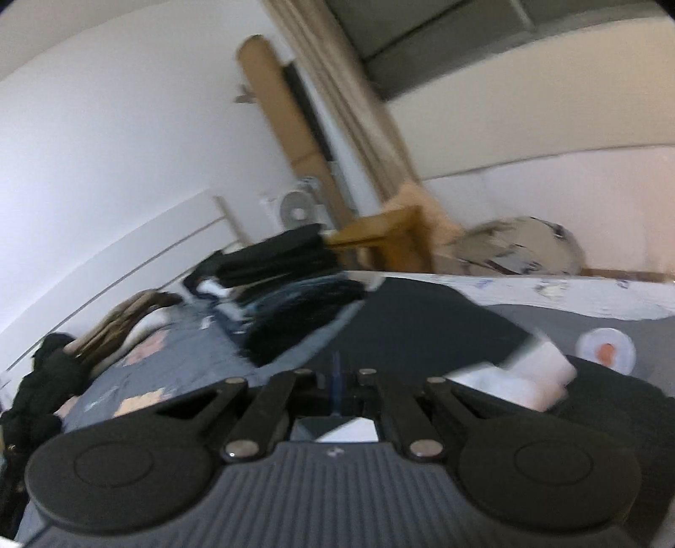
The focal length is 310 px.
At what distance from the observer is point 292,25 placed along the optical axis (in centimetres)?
102.4

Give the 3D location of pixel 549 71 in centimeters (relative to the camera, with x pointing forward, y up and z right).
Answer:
(63.4, 65.8, 67.0)

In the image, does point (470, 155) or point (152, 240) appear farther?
point (152, 240)

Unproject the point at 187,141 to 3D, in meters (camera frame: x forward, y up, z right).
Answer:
(1.591, 0.845, -0.884)

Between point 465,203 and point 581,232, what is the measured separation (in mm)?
490

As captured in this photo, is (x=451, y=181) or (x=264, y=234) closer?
(x=451, y=181)

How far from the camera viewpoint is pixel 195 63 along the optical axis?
1.53 metres

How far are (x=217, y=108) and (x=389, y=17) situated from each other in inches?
48.28

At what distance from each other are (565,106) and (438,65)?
1.655 ft

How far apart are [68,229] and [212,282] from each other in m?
1.42

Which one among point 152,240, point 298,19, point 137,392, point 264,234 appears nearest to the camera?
point 137,392

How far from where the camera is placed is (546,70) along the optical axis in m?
0.64

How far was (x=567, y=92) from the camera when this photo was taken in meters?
0.63

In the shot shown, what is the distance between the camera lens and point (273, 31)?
1254 mm

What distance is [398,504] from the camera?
0.04 meters

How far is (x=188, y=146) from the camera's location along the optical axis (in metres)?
1.60

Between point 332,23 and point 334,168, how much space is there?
809 millimetres

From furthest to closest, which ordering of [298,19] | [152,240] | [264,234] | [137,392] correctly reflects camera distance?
1. [264,234]
2. [152,240]
3. [298,19]
4. [137,392]

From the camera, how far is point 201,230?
1.66 m

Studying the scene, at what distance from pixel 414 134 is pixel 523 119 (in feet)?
1.56

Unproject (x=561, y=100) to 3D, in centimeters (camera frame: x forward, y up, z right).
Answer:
(66.1, 57.0, 71.0)

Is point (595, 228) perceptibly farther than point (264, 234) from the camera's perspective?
No

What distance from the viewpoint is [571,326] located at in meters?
0.25
